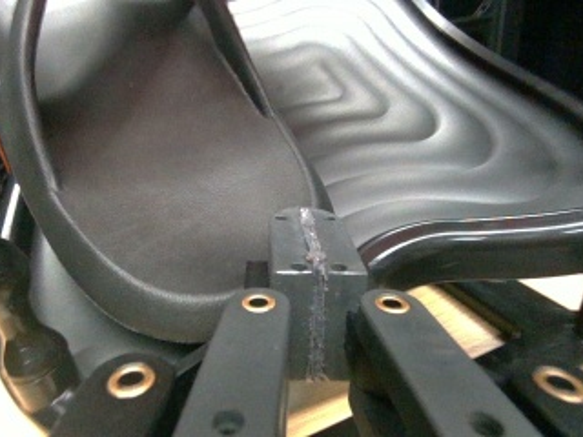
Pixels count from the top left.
Please report the distance between the lens and pixel <354, 310>. I need it in cm.

8.1 cm

Could you estimate how far pixel <148, 179> is from the camera in cm?

13.8 cm

Is the separation between pixel <323, 370> and the camera under 10 cm? Write 1 for yes and 0 for no.

1

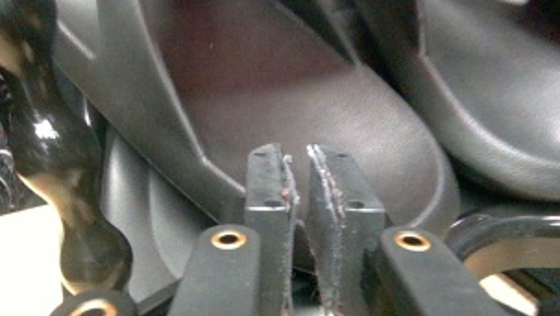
Please report the distance between the lens and pixel <34, 285>. I need it in cm.

30.7 cm

Could you estimate how far pixel <525, 135> is from the camera in cm?

16.4 cm

Is the separation between pixel <17, 265> and the camera under 20 cm? Write 1 for yes and 0 for no.

0

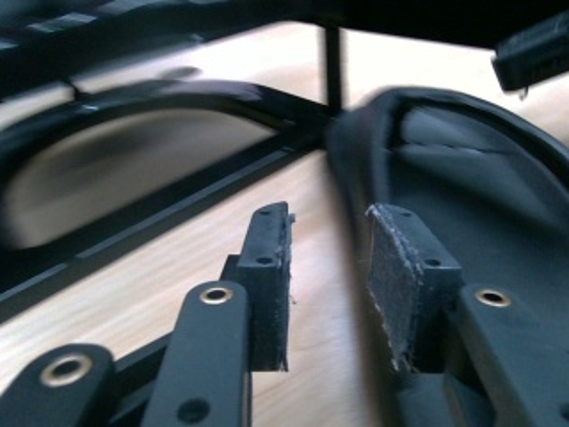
Please report the distance between the lens and pixel <335, 383>. I need it in cm.

14.3 cm

Could you estimate how far pixel <88, 241> is from the camera in cm?

20.8 cm

Is the separation between pixel <104, 296> and the camera under 10 cm? Write 1 for yes and 0 for no.

0

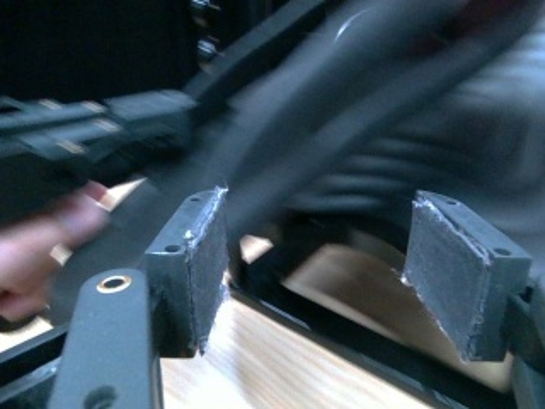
Please report the distance between the lens and pixel <477, 389>. I need it in cm.

23.0 cm

Could you estimate how far pixel <164, 188> is from the camera in cm?

18.6 cm

Is the separation between pixel <363, 225> and the camera under 10 cm? Write 1 for yes and 0 for no.

0

